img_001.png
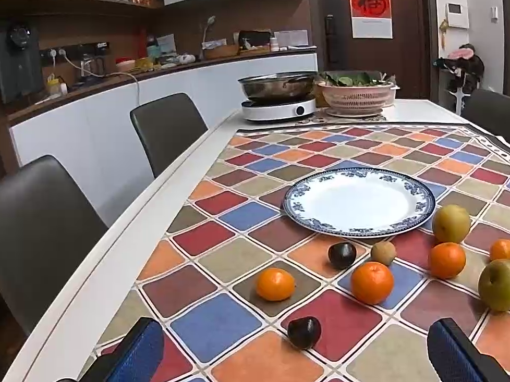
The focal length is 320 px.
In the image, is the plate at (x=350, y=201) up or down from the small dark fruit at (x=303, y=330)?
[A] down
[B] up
B
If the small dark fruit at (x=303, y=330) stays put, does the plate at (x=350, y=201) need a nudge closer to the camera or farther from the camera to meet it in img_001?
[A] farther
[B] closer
B
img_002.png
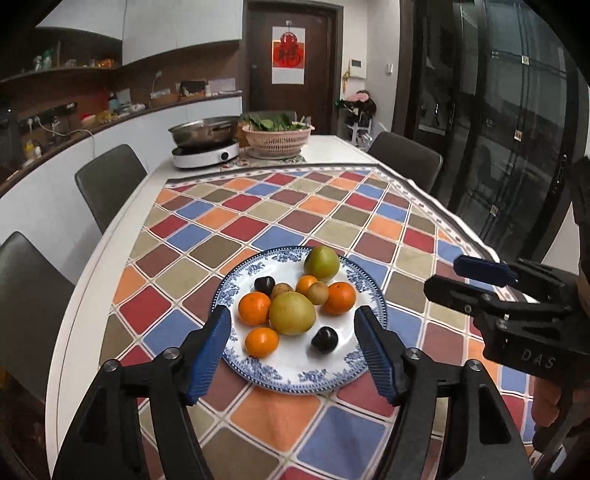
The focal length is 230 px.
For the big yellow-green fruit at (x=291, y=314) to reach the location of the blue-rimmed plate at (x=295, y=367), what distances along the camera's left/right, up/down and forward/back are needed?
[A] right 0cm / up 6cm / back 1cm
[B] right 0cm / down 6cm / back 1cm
B
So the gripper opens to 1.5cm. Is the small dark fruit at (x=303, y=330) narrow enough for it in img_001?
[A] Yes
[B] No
B
